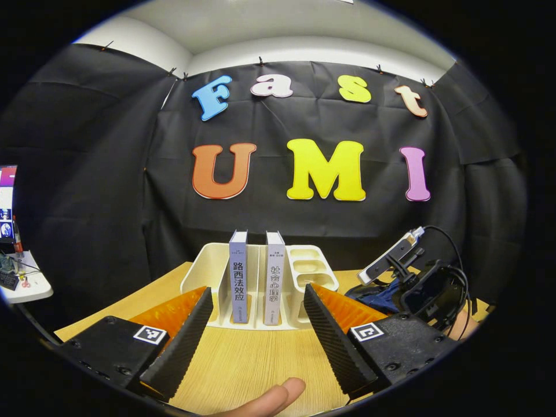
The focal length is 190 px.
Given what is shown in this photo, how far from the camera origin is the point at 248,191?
2.472 ft

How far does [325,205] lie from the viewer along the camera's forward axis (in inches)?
29.03

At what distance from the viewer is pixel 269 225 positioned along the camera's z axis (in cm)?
74.0

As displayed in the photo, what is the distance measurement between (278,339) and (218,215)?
592mm

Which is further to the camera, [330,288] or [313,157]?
[313,157]

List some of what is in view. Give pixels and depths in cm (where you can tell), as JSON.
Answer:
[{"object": "schoolbag", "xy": [379, 293]}, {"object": "cream bookshelf", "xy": [258, 278], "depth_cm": 52.7}]

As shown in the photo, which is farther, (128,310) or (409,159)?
(409,159)

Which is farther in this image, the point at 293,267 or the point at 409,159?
the point at 409,159

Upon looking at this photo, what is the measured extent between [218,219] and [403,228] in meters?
0.84

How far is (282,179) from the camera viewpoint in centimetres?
75.5

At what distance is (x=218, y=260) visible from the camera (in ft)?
1.64

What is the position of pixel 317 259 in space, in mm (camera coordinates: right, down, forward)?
(103, 149, 449)

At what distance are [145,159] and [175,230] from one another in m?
0.44

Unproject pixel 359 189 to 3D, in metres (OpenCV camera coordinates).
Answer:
(0.352, -0.091, 0.725)

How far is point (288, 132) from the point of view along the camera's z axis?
75.7 cm

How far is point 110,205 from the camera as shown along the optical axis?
1.757ft

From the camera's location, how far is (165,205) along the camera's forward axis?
737mm

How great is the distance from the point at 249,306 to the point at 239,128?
818mm
